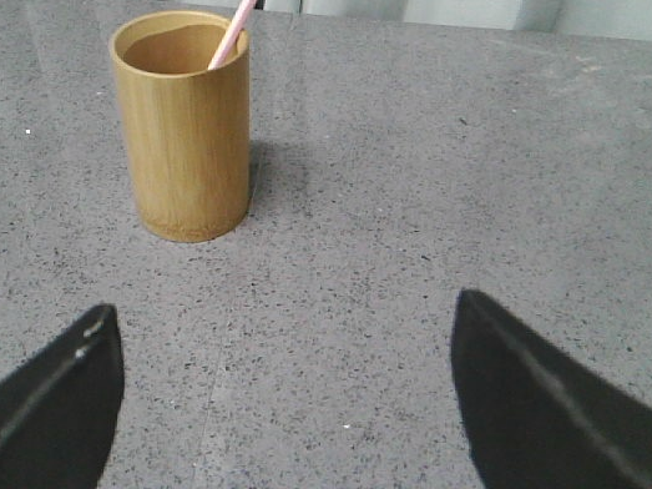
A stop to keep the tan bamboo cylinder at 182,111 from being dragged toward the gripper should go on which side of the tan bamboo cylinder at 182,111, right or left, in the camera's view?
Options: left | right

right

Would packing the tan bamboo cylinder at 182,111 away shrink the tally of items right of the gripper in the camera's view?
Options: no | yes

no

